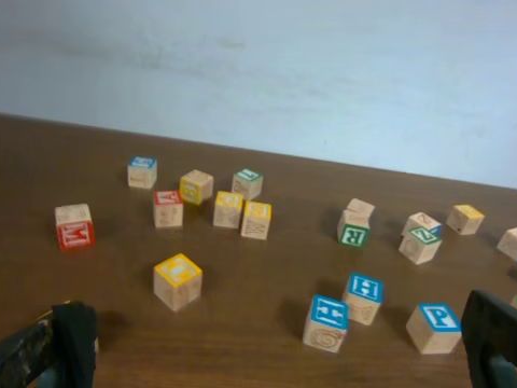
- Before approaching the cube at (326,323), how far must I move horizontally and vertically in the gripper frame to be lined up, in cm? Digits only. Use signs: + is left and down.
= [-4.7, 14.3]
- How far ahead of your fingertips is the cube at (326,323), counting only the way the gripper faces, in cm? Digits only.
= 13.4
